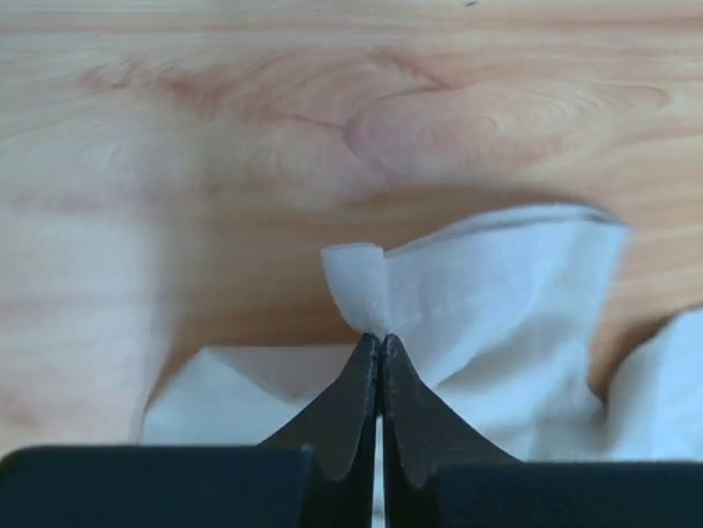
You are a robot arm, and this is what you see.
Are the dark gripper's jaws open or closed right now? Closed at the tips
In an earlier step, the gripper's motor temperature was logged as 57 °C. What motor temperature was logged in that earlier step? The motor temperature was logged as 57 °C.
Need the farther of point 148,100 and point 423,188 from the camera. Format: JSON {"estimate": "point 423,188"}
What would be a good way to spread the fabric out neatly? Lift an edge gently and smooth it flat
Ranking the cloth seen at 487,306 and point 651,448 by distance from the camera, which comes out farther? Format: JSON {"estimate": "point 651,448"}
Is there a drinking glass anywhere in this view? No, there isn't
